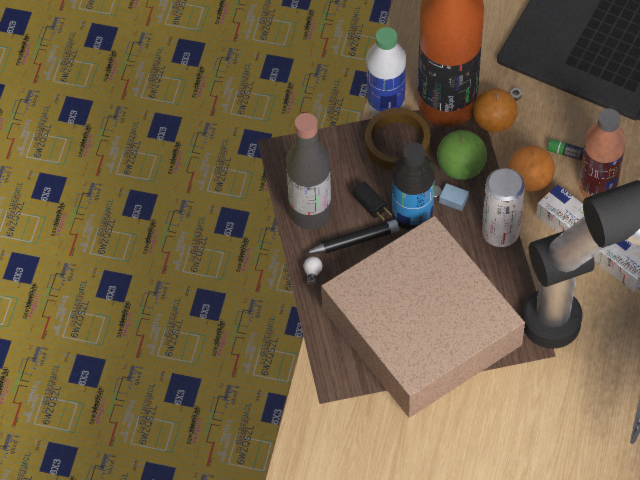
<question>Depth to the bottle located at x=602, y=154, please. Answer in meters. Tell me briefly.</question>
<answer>2.97 meters or so.</answer>
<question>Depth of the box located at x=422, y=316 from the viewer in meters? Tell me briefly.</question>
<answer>2.91 meters.</answer>
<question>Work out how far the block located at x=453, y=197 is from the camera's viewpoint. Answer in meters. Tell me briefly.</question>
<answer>Depth: 3.07 meters.</answer>
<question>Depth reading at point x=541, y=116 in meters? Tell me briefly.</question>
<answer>Roughly 3.15 meters from the viewpoint.</answer>
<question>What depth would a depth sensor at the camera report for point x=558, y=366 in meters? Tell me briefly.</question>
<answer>Roughly 2.95 meters from the viewpoint.</answer>
